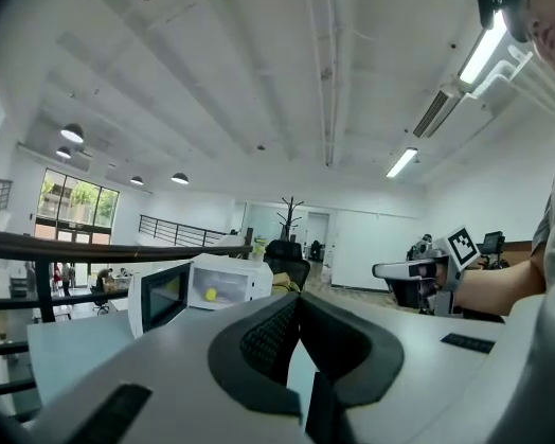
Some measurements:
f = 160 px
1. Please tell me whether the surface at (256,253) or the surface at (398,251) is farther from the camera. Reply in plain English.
Probably the surface at (398,251).
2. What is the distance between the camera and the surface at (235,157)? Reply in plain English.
I'd say 5.13 metres.
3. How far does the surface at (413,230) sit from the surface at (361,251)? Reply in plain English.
I get 1.58 metres.
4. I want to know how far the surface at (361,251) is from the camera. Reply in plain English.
I'd estimate 3.89 metres.
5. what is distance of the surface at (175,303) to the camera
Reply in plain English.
Somewhere near 0.65 metres.
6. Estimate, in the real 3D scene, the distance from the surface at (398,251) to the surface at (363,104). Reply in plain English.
Just about 3.65 metres.
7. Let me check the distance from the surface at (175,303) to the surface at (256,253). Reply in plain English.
My estimate is 0.48 metres.
